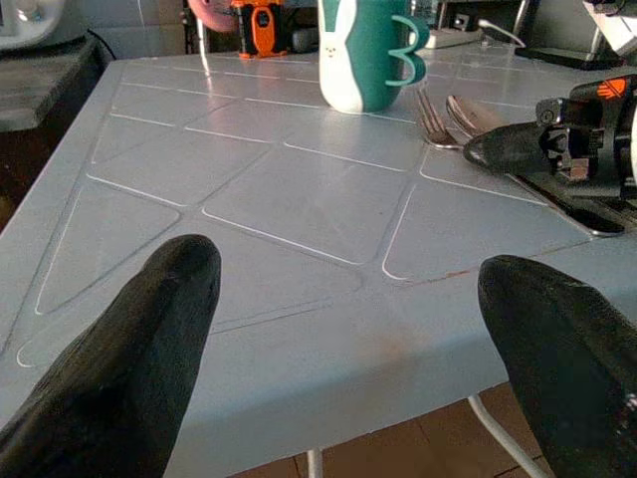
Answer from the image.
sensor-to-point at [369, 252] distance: 0.185m
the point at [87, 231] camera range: 0.203m
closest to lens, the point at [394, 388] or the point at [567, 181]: The point at [394, 388]
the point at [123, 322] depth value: 0.064m
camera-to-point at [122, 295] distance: 0.071m
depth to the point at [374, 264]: 0.178m
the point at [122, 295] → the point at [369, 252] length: 0.128m
